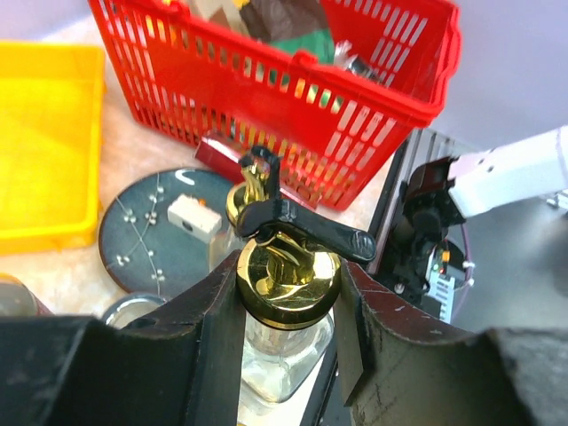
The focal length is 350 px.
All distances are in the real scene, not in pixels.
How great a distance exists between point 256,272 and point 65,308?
1.238 feet

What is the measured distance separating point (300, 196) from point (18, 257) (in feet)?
1.190

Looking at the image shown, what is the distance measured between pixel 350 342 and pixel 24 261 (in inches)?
18.18

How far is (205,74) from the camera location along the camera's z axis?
1.393ft

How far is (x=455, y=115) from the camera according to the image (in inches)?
27.06

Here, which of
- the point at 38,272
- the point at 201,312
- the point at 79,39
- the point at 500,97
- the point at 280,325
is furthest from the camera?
the point at 79,39

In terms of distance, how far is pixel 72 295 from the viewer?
404 millimetres

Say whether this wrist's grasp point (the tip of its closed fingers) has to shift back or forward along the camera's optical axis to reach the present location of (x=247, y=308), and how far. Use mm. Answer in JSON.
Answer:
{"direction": "back", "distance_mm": 29}

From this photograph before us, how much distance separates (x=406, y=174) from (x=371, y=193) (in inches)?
3.89

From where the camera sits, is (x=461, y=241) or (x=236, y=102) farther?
(x=461, y=241)

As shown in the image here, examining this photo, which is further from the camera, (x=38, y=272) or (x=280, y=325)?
(x=38, y=272)

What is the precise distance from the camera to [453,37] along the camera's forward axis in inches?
17.66

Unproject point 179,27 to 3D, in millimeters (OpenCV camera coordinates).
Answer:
(-120, -205, 378)

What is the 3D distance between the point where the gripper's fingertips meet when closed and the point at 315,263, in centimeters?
2.9

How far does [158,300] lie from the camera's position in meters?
0.319

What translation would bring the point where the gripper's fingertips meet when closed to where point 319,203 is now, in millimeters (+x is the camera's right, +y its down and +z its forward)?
(47, -35, 397)

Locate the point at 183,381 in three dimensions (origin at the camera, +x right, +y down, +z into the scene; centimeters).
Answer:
(-1.8, 2.9, 6.0)

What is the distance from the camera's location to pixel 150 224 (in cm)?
46.8

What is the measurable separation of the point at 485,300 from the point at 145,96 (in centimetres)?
58.7

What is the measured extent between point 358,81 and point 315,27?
0.646 ft

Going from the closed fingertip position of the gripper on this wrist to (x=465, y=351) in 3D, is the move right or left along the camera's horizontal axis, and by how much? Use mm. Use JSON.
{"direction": "right", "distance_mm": 20}

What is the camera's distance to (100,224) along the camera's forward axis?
436mm

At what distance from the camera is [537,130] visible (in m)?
0.639

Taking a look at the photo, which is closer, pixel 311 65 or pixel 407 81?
pixel 311 65

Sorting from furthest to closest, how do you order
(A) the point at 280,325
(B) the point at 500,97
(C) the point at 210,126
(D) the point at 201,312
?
(B) the point at 500,97 > (C) the point at 210,126 > (A) the point at 280,325 > (D) the point at 201,312

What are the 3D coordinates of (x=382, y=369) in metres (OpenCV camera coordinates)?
(0.018, 0.030, 0.065)

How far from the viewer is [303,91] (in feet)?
1.262
